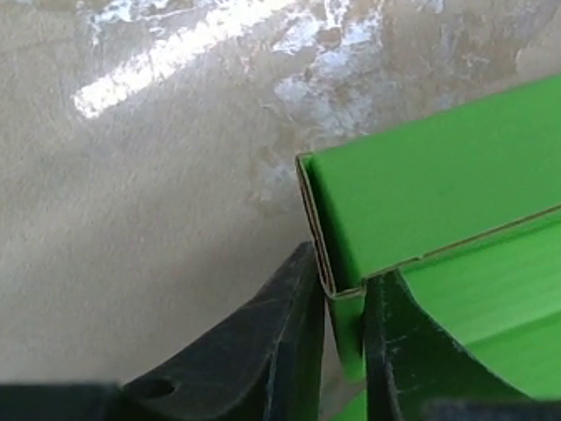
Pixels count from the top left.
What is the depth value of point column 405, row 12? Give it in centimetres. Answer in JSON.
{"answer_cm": 20.6}
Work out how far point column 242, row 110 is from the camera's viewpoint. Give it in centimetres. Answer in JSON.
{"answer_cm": 19.7}
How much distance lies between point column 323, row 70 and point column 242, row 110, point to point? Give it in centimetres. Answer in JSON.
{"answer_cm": 2.9}
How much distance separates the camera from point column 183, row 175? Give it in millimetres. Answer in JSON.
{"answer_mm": 194}
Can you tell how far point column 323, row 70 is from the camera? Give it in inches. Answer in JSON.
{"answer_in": 7.9}
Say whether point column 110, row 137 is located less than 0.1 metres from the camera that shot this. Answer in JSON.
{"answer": false}
